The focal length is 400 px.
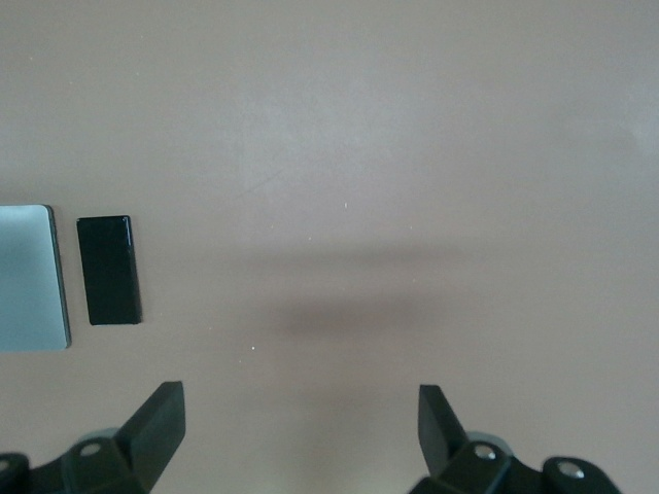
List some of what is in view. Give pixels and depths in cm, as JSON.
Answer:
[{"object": "phone", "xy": [108, 269], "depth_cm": 55.9}]

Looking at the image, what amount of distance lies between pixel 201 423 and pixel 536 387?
516 millimetres

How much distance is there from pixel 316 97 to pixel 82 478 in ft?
1.682

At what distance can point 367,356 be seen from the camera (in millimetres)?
593

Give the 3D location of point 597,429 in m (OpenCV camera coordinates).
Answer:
(0.414, 0.283, 0.616)

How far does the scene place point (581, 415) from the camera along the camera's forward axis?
0.611 metres

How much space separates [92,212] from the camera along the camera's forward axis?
0.555 meters

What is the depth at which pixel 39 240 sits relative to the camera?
0.550 m

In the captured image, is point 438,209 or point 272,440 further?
point 272,440

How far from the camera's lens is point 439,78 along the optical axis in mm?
535

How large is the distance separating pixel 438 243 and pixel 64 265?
1.758 feet

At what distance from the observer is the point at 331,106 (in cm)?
53.8

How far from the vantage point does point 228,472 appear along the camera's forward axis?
24.39 inches

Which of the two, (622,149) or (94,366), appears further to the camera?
(94,366)

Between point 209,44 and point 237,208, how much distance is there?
21.9cm

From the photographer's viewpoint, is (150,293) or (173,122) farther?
(150,293)

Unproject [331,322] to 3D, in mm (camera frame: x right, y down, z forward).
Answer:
(-2, 108, 585)

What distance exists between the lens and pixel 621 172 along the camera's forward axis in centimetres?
55.7
